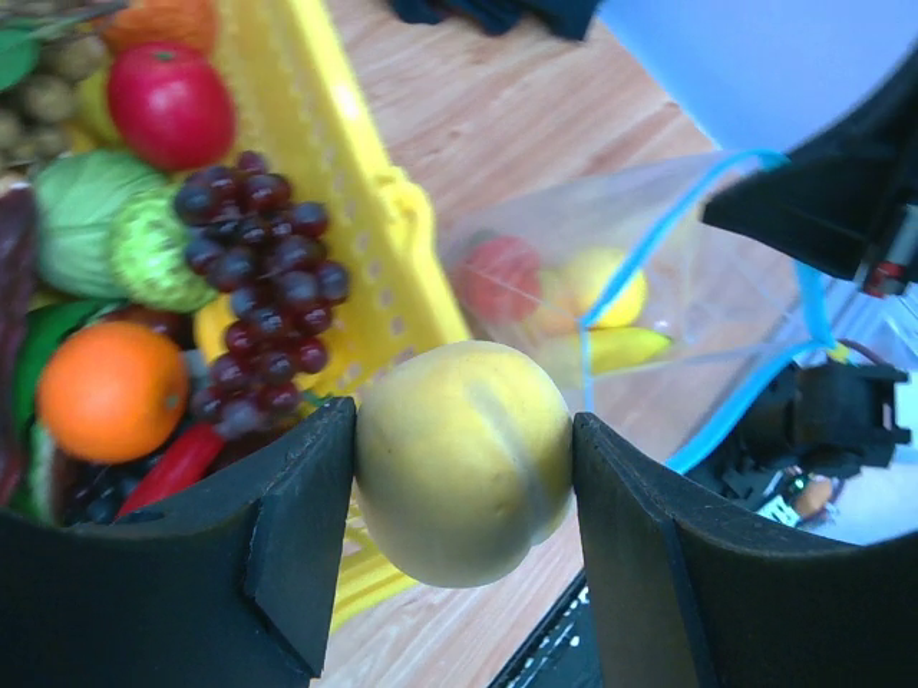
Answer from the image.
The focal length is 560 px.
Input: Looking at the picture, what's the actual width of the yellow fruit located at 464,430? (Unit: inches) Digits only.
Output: 2.0
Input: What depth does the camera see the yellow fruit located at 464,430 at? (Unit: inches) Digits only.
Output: 4.9
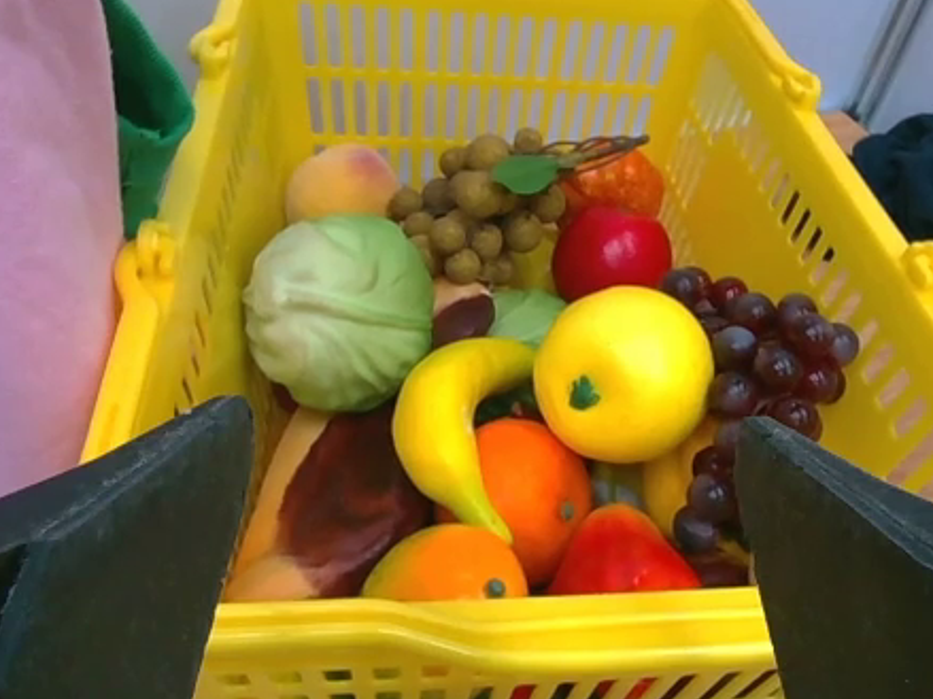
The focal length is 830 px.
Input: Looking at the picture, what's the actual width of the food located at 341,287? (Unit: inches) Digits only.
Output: 3.5
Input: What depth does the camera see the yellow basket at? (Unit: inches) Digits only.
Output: 21.5
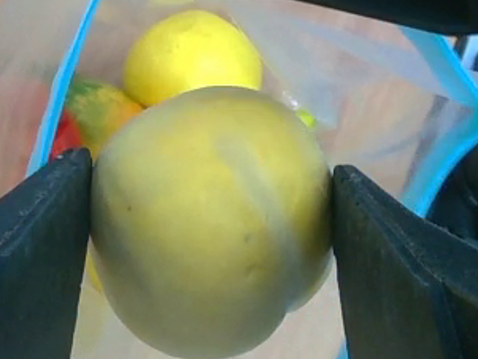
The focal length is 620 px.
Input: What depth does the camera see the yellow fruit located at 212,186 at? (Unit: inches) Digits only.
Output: 5.0
